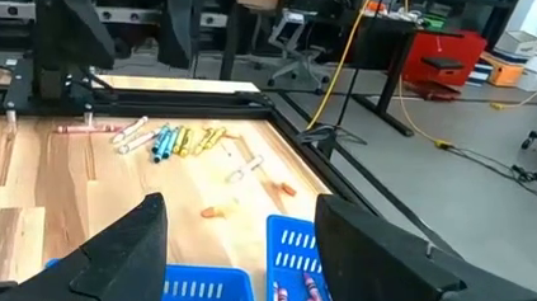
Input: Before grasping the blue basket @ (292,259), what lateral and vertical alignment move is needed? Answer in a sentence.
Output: Move 7.2 centimeters to the right and 19.7 centimeters down.
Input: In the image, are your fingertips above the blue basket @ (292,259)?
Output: Yes.
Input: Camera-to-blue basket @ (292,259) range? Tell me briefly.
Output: Around 40.5 centimeters.
